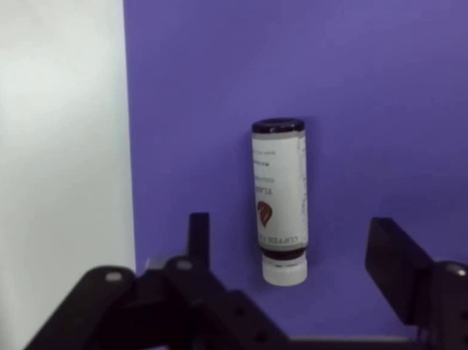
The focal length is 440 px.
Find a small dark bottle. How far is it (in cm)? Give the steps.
Position in the image: (282, 194)
Opposite edges: (277, 119), (285, 286)
Span in pixels = sqrt((285 - 277)^2 + (286 - 119)^2) = 167 px
Physical span: about 8.4 cm
Distance = focal length * physical span / span in pixels = 440 * 8.4 / 167 = 22.1 cm
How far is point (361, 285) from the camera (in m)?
0.234
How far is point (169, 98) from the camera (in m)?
0.211
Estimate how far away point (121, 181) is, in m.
0.225
